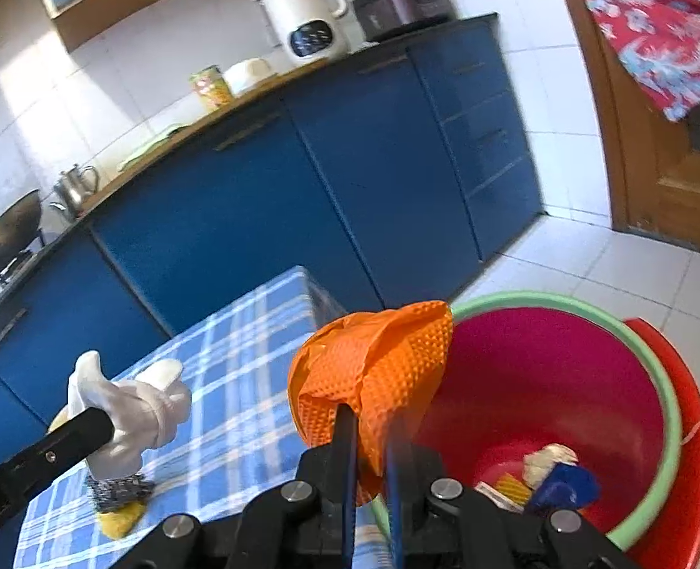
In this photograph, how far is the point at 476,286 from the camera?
1190 millimetres

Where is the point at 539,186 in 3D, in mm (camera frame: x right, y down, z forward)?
(693, -376, 1270)

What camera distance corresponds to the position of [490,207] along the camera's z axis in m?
1.16

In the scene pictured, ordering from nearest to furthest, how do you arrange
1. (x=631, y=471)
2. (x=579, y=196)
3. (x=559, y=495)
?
(x=631, y=471) < (x=559, y=495) < (x=579, y=196)

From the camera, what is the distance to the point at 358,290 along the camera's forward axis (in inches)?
38.26

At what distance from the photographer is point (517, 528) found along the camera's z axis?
0.206ft

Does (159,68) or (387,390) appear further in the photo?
(159,68)

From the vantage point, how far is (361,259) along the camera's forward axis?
0.95 metres

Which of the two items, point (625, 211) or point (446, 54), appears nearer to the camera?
point (446, 54)

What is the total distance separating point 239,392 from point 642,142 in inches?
46.61

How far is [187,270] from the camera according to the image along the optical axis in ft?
2.41

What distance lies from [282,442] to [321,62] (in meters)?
0.77

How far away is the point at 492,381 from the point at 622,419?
0.462ft

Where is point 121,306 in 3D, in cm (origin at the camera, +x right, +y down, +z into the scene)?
(-46.3, 3.4, 67.8)

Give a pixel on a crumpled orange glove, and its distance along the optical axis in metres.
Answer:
[378, 359], 0.123 metres

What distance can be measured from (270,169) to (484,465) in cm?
67.7

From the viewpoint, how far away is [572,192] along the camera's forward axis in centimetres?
116.7

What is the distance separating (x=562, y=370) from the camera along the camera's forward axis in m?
0.32
